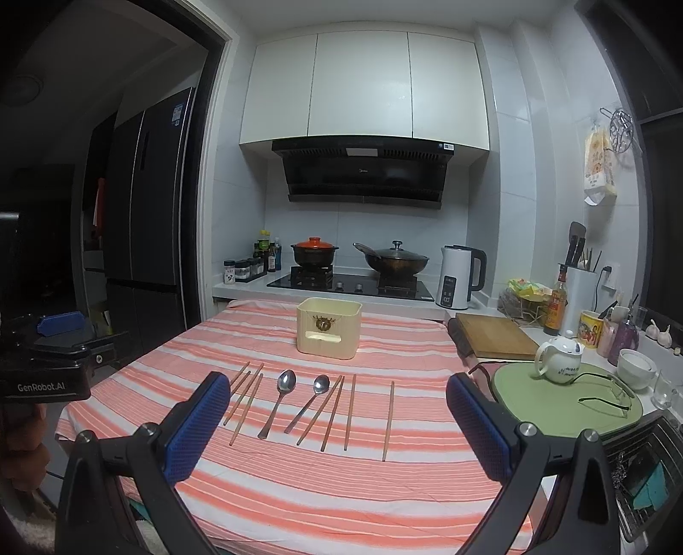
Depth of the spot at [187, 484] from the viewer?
~25.1 cm
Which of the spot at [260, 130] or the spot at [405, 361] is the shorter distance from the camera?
the spot at [405, 361]
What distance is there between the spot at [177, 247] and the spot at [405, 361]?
~110.3 cm
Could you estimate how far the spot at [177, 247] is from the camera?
~107.5 cm
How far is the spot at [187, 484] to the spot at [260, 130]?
~143.0 cm
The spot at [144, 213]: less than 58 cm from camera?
nope
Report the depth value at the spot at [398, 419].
~45.0 cm
